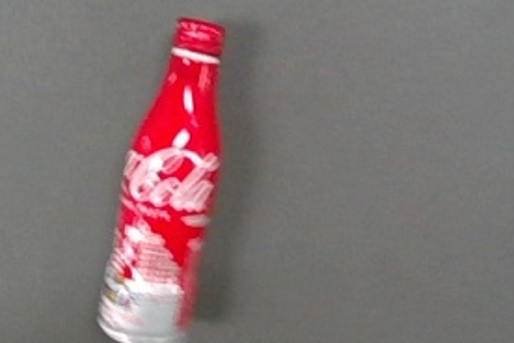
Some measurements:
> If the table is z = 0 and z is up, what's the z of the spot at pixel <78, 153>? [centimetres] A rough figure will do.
0 centimetres.
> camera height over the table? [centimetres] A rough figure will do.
43 centimetres.
